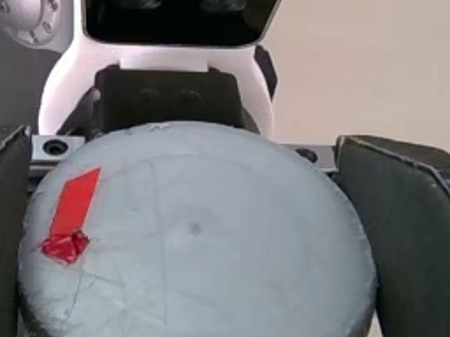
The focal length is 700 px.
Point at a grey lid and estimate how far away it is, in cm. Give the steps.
Pixel: (206, 322)
Edge pixels: (20, 283), (373, 283)
Apparent size = 373 − 20 = 353 px
Physical size ≈ 4.2 cm
Distance = focal length × physical size ÷ apparent size = 700 × 4.2 ÷ 353 = 8.3 cm
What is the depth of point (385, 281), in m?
0.089
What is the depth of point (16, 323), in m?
0.085
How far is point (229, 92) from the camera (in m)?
0.163
